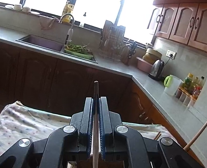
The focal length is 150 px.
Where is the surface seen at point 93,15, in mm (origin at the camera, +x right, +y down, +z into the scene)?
(-124, -895, 1760)

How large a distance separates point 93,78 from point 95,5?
105.4 cm

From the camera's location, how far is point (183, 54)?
1471 mm

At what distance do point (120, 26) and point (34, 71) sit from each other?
110.3cm

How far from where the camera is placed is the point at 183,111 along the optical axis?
93.7 centimetres

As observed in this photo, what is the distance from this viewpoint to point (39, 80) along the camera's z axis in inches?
48.71

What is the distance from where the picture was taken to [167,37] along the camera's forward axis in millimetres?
1349

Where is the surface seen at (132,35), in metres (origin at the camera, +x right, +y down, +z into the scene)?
(0.418, -0.674, 1.970)

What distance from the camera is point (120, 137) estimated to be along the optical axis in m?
0.076

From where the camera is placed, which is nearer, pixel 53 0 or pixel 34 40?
pixel 34 40

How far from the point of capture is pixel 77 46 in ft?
4.552

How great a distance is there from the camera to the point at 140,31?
77.26 inches

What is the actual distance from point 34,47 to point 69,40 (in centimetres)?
49.6

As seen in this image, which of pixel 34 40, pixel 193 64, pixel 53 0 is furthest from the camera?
pixel 53 0

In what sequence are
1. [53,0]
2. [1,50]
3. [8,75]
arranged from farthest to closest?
[53,0] > [8,75] > [1,50]

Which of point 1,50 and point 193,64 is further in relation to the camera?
point 193,64

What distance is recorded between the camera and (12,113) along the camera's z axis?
17.91 inches

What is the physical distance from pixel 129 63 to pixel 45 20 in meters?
1.145

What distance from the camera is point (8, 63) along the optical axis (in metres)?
1.107

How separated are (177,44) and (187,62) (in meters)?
0.301

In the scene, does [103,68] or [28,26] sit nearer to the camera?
[103,68]

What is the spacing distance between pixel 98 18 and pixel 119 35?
0.471m

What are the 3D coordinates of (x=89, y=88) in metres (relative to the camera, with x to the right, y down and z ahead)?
(-0.132, 0.046, 1.363)
